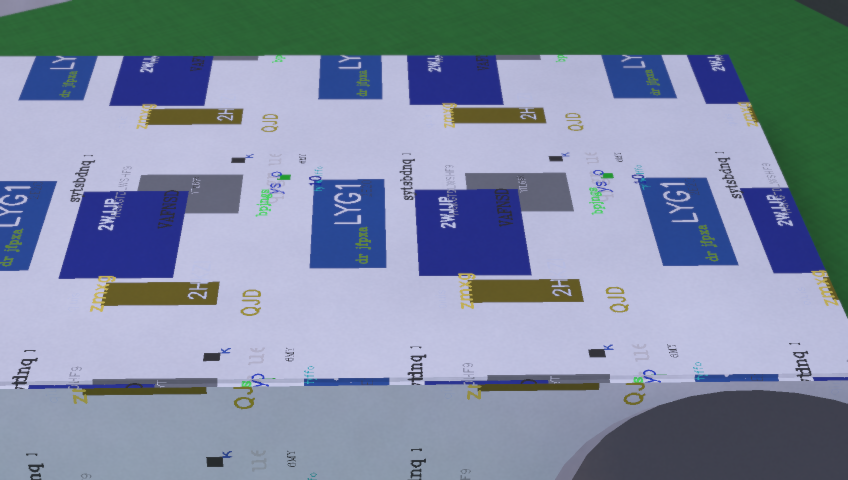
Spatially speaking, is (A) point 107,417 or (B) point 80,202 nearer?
(A) point 107,417

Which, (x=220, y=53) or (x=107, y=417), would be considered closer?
(x=107, y=417)

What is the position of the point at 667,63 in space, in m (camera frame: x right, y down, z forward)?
(0.063, -0.046, 0.392)

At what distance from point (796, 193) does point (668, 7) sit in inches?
4.65

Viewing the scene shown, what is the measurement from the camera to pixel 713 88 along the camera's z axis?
1.248 ft

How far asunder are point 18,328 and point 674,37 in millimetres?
259

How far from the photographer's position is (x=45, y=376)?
28.0cm

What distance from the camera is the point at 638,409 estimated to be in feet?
0.94

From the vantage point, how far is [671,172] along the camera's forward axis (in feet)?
1.13

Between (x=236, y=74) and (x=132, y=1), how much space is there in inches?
5.08

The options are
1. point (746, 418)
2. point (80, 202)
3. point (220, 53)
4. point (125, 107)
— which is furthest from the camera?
point (220, 53)

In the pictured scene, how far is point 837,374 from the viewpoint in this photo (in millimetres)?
285

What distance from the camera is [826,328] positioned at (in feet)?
0.97

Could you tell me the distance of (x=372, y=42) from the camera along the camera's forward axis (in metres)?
0.47

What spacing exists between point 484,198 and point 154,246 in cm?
7.3

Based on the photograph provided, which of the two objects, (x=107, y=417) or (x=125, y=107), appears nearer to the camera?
(x=107, y=417)

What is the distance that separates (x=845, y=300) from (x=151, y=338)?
16.9 centimetres

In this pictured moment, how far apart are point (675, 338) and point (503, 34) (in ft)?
0.68

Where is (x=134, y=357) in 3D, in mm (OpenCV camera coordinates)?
(-55, 22, 286)

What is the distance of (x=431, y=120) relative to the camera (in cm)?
36.4

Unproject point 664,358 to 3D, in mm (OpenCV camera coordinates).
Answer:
(46, 23, 288)

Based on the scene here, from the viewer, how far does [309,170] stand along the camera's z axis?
0.34 metres

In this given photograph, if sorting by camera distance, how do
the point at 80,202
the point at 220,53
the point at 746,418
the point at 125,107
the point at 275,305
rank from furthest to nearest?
the point at 220,53 > the point at 125,107 > the point at 80,202 > the point at 275,305 > the point at 746,418
